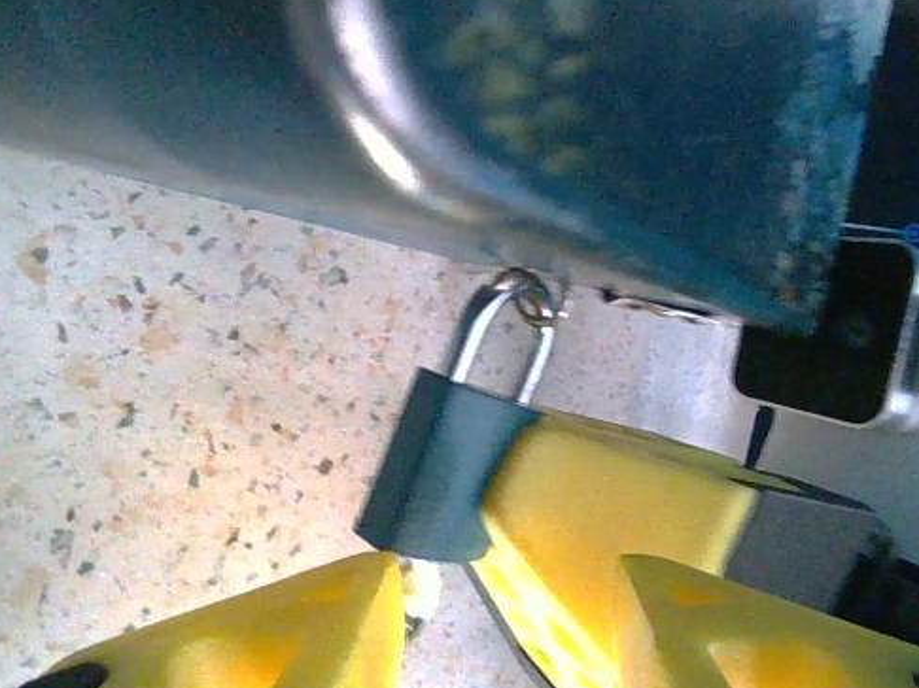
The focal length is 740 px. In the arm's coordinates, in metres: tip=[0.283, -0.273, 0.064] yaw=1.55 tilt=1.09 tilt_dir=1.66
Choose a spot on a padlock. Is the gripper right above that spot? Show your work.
Padlock: at (441, 471)
Going straight down, the gripper lands at: (211, 480)
Gap right in the image ≈ 0.011 m
Gap up in the image ≈ 0.007 m
Image right, in the arm's axes = (cos(yaw), sin(yaw)) = (cos(1.55), sin(1.55)) = (0.021, 1.000)
Image up, in the arm's axes = (-sin(yaw), cos(yaw)) = (-1.000, 0.021)
Move = gap right * image right + gap up * image up = 0.011 * (0.021, 1.000) + 0.007 * (-1.000, 0.021) = (-0.007, 0.011) m
New position = tip + move = (0.283, -0.273) + (-0.007, 0.011) = (0.276, -0.262) m
Length of the move = sqrt((-0.007)^2 + 0.011^2) = 0.013 m
Lined up (within 0.02 m)? 0.013 < 0.02, so yes
